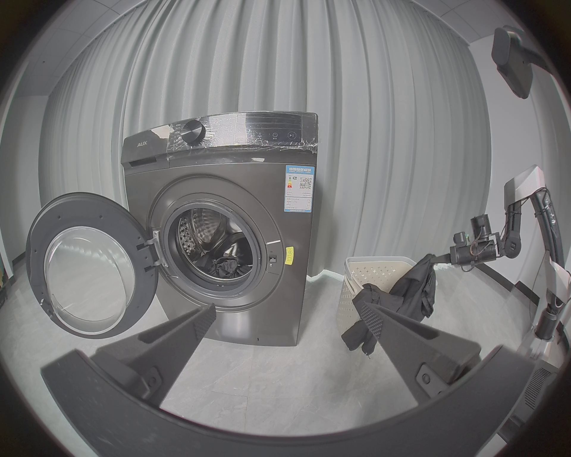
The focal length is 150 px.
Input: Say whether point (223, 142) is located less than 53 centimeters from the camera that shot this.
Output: Yes.
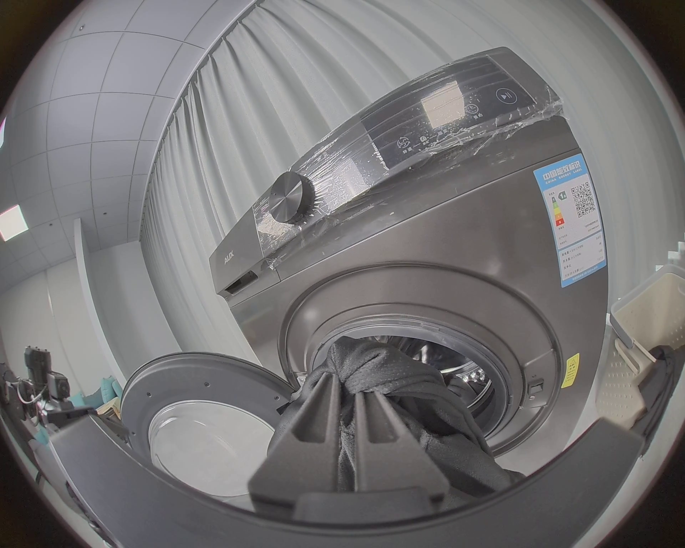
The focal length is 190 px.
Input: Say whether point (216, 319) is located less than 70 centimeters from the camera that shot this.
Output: No.
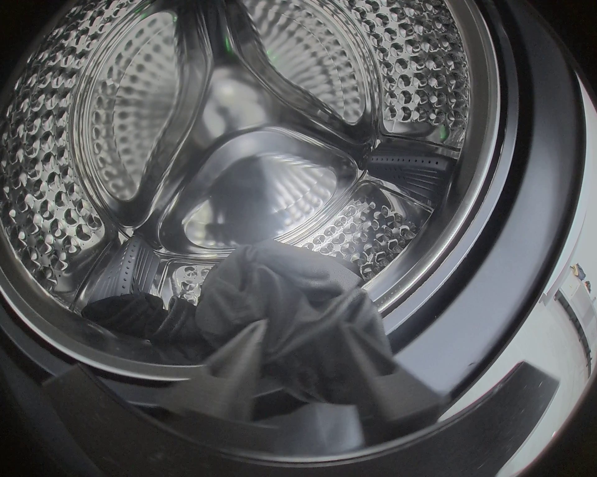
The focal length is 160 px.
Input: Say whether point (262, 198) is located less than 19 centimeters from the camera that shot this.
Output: No.
